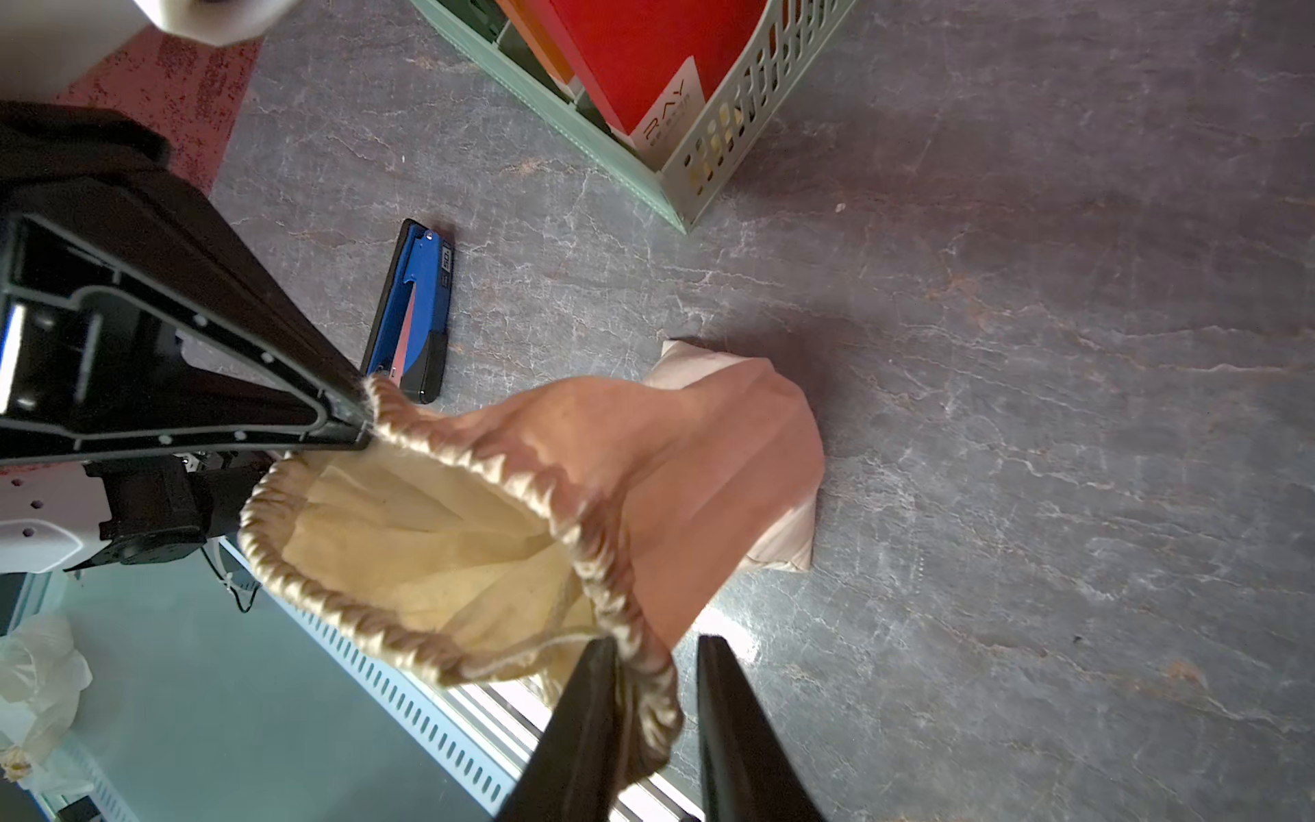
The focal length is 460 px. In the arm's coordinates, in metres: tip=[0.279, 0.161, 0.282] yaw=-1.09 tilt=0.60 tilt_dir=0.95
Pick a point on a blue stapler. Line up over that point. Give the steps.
Blue stapler: pixel (408, 335)
Going straight down, the gripper lands at: (652, 665)
Offset right in the image ≈ -0.306 m
Offset up in the image ≈ 0.126 m
Image right, in the arm's axes = (cos(yaw), sin(yaw)) = (cos(-1.09), sin(-1.09)) = (0.462, -0.887)
Image up, in the arm's axes = (-sin(yaw), cos(yaw)) = (0.887, 0.462)
Move = offset right × image right + offset up × image up = -0.306 × (0.462, -0.887) + 0.126 × (0.887, 0.462) = (-0.030, 0.330) m
New position = tip + move = (0.279, 0.161) + (-0.030, 0.330) = (0.249, 0.491) m
Distance to move = √((-0.030)² + 0.330²) = 0.331 m
Lined up to begin with (within 0.02 m)? 0.331 ≥ 0.02, so no
